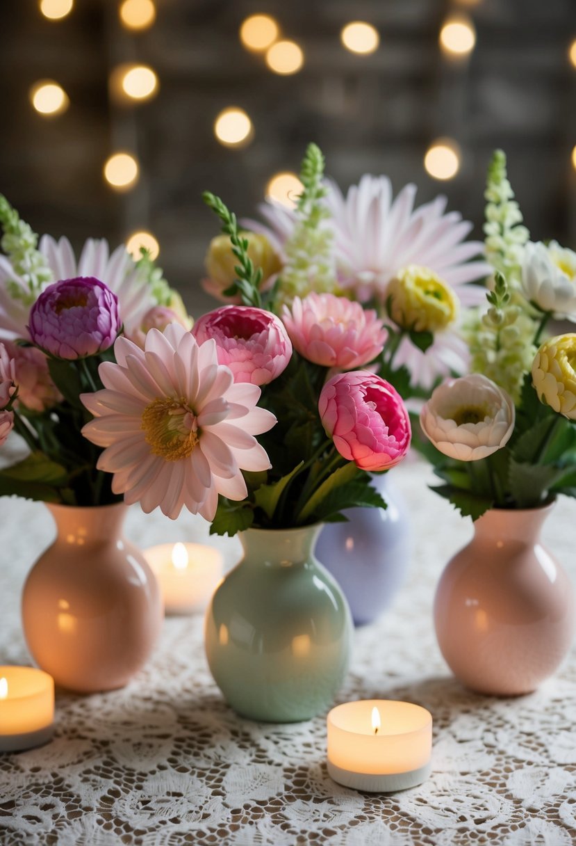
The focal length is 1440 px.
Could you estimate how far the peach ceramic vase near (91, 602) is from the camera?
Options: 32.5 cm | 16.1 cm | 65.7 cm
65.7 cm
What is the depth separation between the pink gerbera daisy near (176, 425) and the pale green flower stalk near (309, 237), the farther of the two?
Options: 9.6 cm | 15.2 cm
9.6 cm
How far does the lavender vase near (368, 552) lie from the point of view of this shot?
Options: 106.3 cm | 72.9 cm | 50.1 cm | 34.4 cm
72.9 cm
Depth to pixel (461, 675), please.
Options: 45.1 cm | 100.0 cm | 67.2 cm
67.2 cm
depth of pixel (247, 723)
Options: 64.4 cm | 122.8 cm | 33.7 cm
64.4 cm
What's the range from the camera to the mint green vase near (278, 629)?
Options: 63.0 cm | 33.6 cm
63.0 cm
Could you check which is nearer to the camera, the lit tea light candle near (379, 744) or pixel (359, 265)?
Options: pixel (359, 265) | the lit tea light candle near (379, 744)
the lit tea light candle near (379, 744)
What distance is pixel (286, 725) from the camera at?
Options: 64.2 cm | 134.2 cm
64.2 cm
